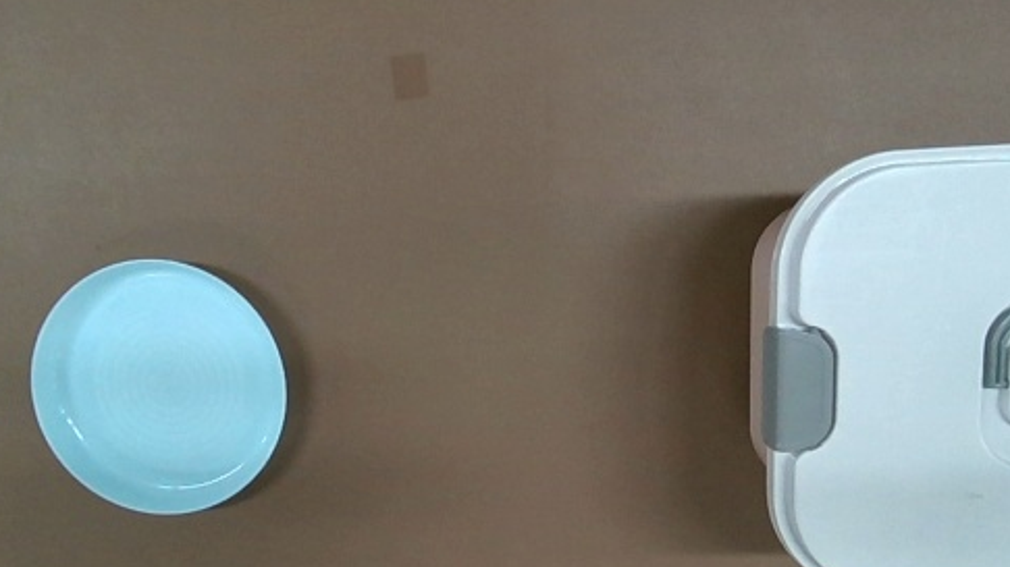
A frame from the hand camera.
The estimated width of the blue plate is 7.4 inches.
